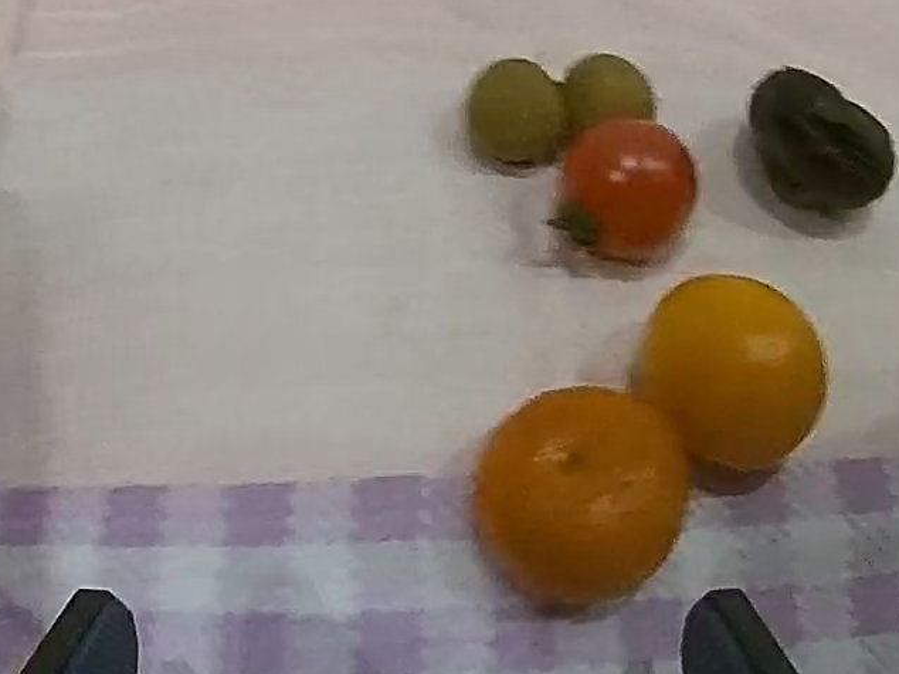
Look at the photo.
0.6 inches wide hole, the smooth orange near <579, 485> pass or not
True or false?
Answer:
false
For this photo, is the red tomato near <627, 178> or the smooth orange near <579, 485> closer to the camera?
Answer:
smooth orange
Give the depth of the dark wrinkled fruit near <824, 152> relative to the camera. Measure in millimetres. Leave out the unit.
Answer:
179
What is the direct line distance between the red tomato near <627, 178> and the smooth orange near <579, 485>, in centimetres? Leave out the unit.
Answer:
7
